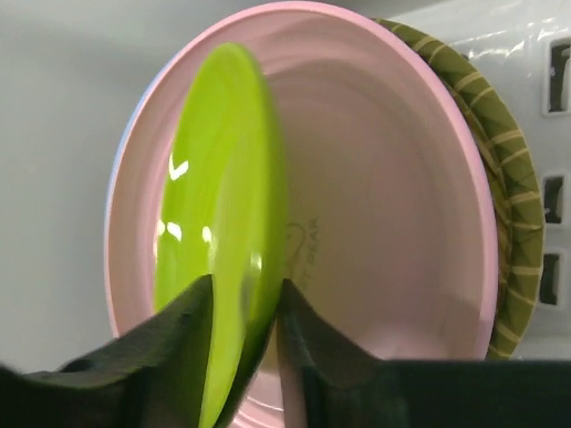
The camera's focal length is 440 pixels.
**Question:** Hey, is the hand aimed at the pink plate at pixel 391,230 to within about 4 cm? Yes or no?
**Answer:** no

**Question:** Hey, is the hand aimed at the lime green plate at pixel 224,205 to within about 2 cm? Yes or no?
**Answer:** yes

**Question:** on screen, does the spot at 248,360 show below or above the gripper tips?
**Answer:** below

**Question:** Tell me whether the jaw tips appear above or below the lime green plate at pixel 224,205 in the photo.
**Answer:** below

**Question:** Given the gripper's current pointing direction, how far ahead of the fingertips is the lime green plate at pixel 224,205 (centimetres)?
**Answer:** 3.7 cm

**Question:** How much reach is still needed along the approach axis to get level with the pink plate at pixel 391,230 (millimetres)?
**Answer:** 21 mm

